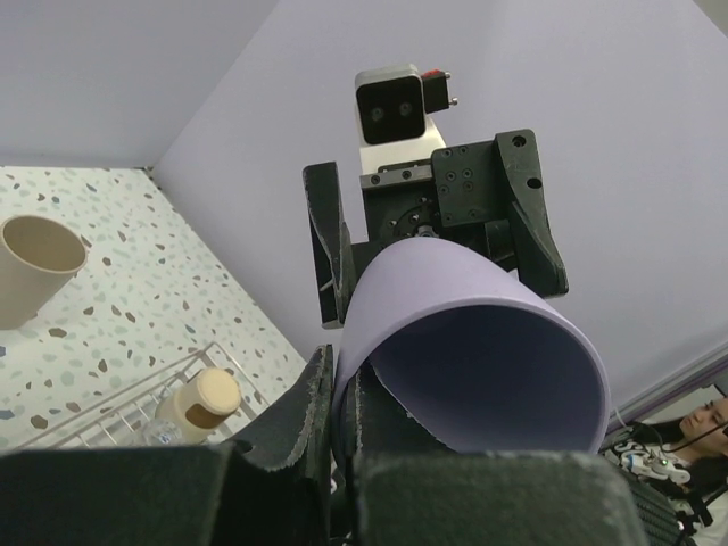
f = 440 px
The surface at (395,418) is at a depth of 8.5 cm.
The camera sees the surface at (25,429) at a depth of 48.1 cm.
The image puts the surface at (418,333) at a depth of 20.1 cm.
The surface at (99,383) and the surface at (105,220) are 33.6 cm apart.
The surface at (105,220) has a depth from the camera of 78.1 cm.
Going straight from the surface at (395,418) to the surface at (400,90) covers 23.4 cm.
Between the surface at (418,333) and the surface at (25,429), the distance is 50.9 cm.
